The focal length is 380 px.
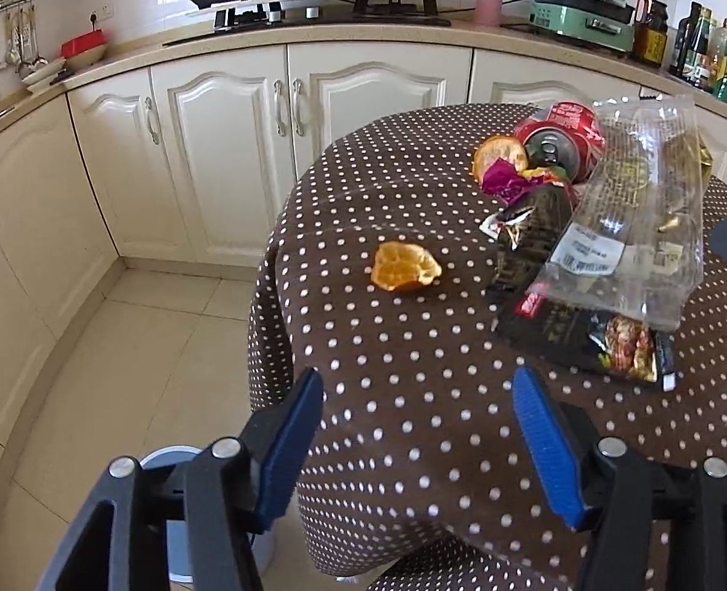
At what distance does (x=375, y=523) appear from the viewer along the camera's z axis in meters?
0.161

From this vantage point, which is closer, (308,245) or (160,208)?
(308,245)

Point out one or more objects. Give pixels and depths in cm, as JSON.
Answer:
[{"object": "dotted counter", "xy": [413, 357], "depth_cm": 16.8}]

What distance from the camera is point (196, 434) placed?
861 millimetres

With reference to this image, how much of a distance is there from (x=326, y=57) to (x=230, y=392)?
85.1 centimetres

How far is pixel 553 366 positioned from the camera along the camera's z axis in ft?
0.516

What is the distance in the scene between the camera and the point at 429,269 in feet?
0.653

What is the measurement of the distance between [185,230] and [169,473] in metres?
1.209

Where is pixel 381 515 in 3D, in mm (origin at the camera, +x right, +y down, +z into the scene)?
(5, 100, 151)

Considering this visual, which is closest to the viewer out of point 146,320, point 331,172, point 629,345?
point 629,345

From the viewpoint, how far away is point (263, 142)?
873 mm

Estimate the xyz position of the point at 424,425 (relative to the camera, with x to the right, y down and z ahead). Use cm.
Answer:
(2.3, 5.2, 14.2)

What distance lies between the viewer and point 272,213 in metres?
1.027

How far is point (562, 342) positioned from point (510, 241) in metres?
0.075

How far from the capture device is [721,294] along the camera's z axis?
181 mm

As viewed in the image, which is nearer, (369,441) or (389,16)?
(369,441)

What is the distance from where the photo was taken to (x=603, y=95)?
627mm

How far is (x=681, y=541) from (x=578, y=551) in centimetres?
6.9
